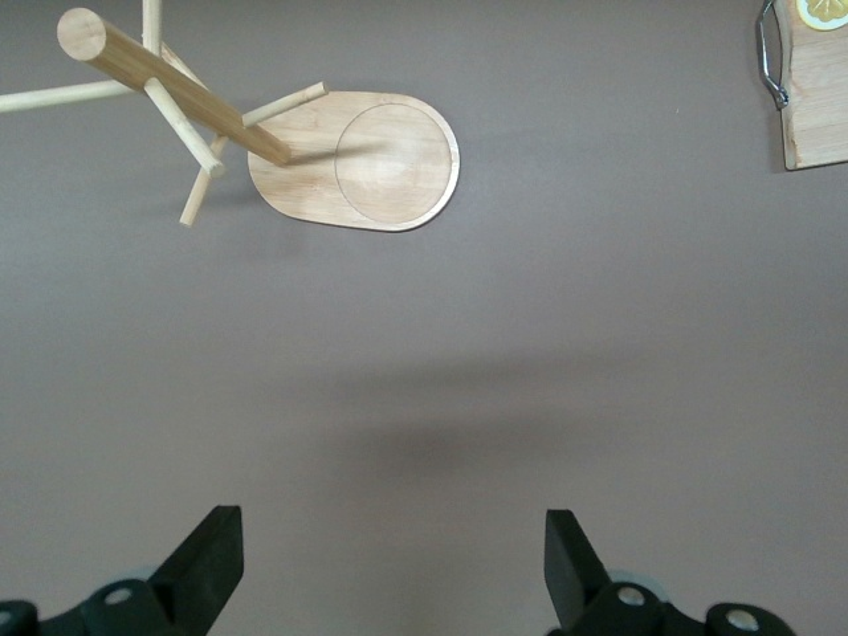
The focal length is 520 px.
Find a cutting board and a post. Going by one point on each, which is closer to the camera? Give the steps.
Cutting board: pixel (814, 115), depth ≈ 48.2 cm
Post: pixel (89, 39), depth ≈ 24.5 cm
Comparison: 24.5 < 48.2
Closer: post
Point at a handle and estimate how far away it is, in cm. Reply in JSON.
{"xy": [782, 98], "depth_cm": 48.8}
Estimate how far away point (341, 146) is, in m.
0.517
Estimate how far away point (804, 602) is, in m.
0.560
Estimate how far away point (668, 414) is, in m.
0.542
